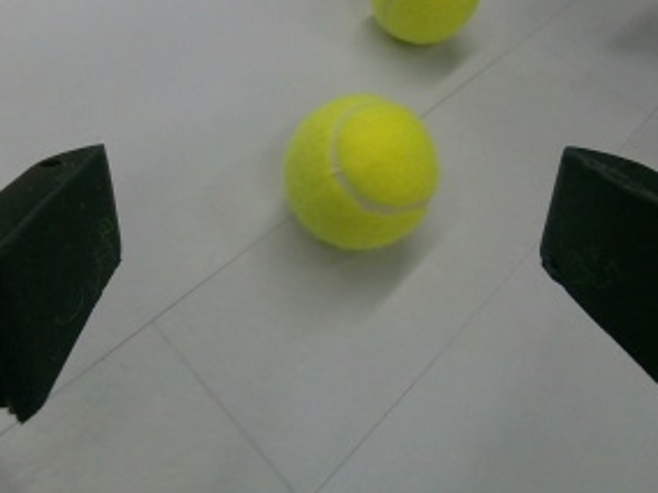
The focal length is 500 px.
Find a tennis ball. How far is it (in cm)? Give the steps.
Position in the image: (362, 165)
Edges: (361, 96), (361, 248)
Span in pixels = 248 - 96 = 152 px
Actual span ≈ 6.2 cm
Distance = focal length * actual span / span in pixels = 500 * 6.2 / 152 = 20.4 cm
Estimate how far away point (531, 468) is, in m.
0.195
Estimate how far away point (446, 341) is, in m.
0.218
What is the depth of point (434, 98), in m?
0.299
